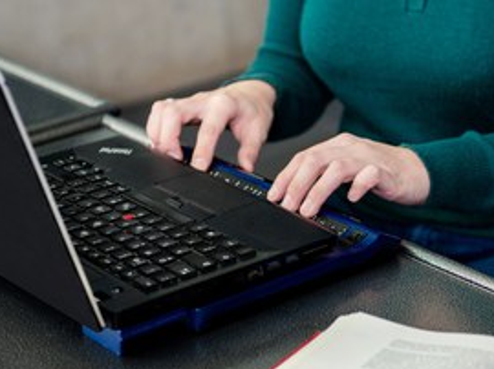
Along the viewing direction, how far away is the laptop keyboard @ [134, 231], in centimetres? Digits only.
182.1
